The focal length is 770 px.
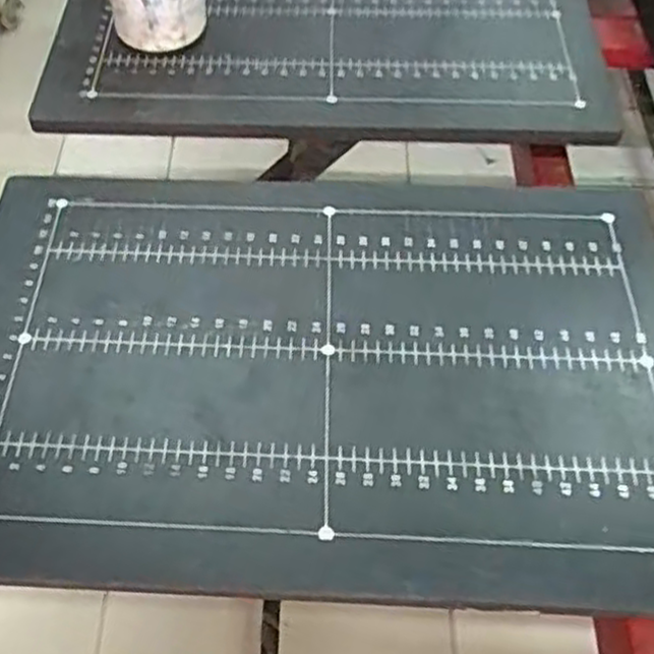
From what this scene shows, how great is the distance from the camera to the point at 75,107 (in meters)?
0.859

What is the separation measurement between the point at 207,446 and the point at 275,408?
0.060 meters

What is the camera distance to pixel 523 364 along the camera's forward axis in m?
0.635

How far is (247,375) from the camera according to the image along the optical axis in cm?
61.4

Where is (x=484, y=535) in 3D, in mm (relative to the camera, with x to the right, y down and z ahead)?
(109, 146, 540)

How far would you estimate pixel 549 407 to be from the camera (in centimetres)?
61.3

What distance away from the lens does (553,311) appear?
2.207 ft

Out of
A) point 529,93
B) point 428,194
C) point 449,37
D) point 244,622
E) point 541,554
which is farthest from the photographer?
point 244,622

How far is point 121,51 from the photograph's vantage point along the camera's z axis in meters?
0.913

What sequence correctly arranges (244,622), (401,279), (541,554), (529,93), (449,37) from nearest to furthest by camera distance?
(541,554) < (401,279) < (529,93) < (449,37) < (244,622)

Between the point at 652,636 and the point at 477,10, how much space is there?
72.2 cm

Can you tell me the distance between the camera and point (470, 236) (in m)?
0.719

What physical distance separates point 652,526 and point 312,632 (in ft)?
3.310

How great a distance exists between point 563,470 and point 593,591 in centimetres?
9.1

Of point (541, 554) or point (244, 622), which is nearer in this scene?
point (541, 554)

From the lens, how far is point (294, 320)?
64.9 centimetres

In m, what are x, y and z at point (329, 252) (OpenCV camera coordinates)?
(0.000, -0.065, 0.703)

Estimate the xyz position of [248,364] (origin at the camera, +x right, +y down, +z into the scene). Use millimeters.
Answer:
(-64, 31, 621)

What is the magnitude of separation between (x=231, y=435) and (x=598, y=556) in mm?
270

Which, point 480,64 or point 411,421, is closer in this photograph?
point 411,421

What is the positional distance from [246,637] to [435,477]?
83.7cm

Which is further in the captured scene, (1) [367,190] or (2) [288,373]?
(1) [367,190]

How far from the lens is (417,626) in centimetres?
137.8
